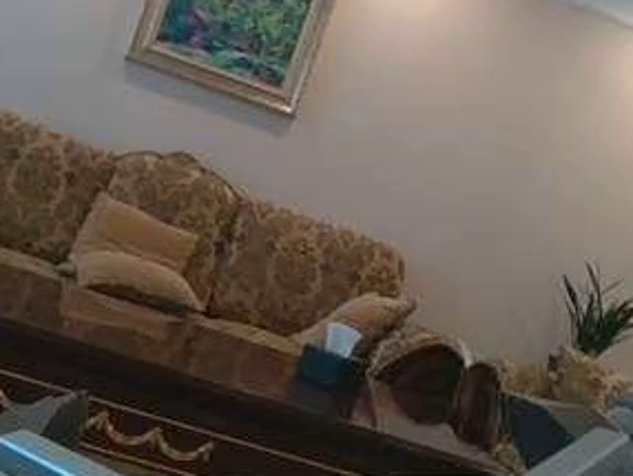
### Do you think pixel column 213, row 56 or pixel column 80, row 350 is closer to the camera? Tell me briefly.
Should be pixel column 80, row 350.

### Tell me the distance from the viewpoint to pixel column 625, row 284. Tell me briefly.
Depth: 13.9 ft.

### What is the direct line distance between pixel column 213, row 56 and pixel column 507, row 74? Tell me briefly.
Just about 4.5 ft.

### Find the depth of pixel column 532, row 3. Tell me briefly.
13.5 ft from the camera.

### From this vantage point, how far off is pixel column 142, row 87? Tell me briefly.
I'd estimate 12.3 ft.

